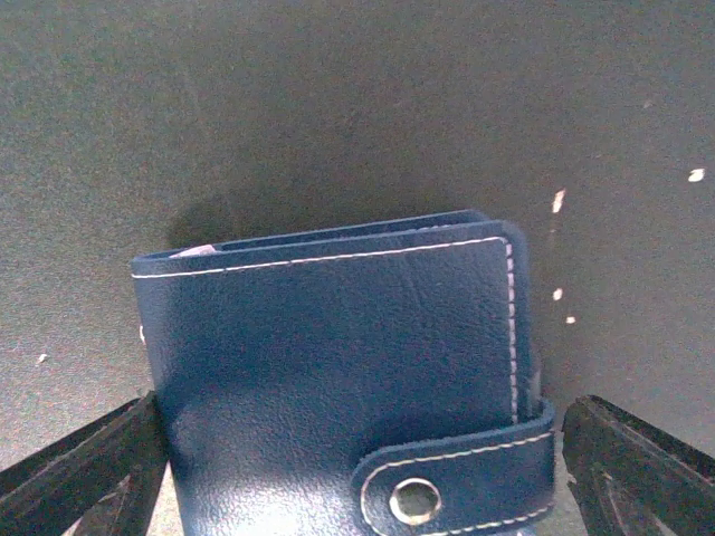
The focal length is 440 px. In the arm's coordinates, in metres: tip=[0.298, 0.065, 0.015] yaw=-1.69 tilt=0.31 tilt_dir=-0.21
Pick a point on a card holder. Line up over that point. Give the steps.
Card holder: pixel (335, 370)
Spot straight below the gripper: (365, 421)
Gap right in the picture ≈ -0.005 m
Gap up in the picture ≈ 0.018 m
Picture right, in the arm's axes = (cos(yaw), sin(yaw)) = (cos(-1.69), sin(-1.69)) = (-0.119, -0.993)
Picture up, in the arm's axes = (-sin(yaw), cos(yaw)) = (0.993, -0.119)
Move = gap right * picture right + gap up * picture up = -0.005 * (-0.119, -0.993) + 0.018 * (0.993, -0.119) = (0.018, 0.003) m
Goal = tip + move = (0.298, 0.065) + (0.018, 0.003) = (0.316, 0.068) m
Length of the move = sqrt(0.018^2 + 0.003^2) = 0.018 m
Lined up before the move (within 0.02 m)? 0.018 < 0.02, so yes
